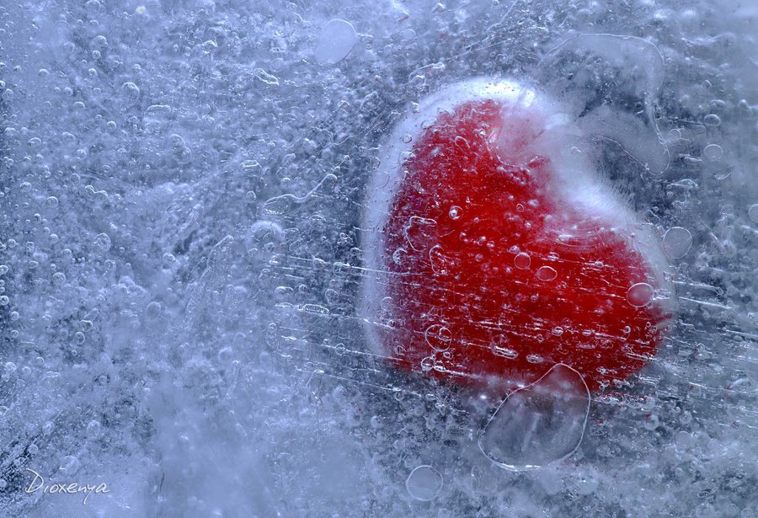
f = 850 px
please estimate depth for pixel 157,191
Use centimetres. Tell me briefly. Somewhere near 10.2 cm.
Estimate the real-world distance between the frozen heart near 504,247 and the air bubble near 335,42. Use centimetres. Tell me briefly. Around 3.2 cm, point to point.
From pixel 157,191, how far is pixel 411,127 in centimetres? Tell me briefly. About 3.1 cm apart.
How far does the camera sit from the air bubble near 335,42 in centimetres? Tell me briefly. Estimated at 10.3 cm.
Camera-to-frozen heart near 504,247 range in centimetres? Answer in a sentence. That's 9.8 cm.
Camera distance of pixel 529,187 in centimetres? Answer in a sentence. I'd estimate 9.9 cm.
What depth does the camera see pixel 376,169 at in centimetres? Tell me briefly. Roughly 10.2 cm from the viewpoint.
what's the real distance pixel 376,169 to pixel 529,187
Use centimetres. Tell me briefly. Around 1.8 cm.
